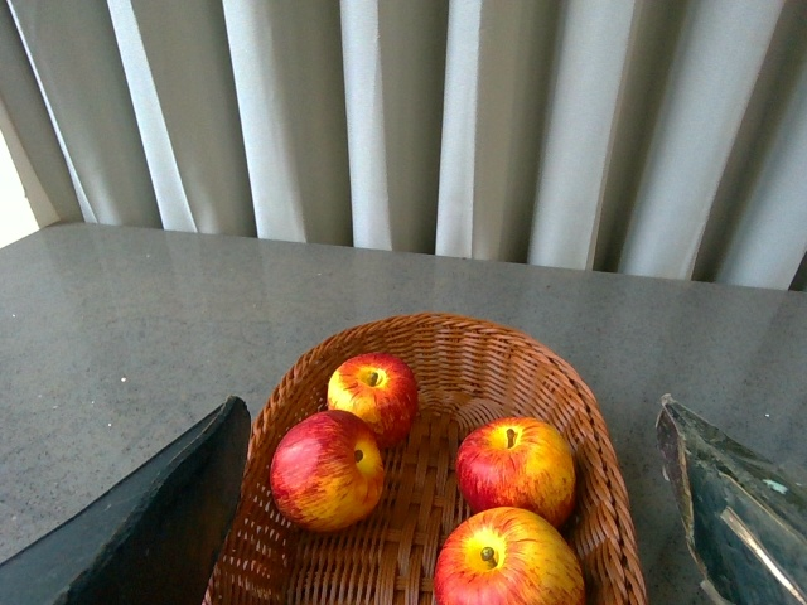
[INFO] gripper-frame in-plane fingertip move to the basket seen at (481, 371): 6.1 centimetres right; 20.1 centimetres down
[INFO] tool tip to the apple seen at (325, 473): 21.0 centimetres
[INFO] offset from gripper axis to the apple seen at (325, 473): 5.3 centimetres left; 15.9 centimetres down
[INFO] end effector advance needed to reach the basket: 27.9 centimetres
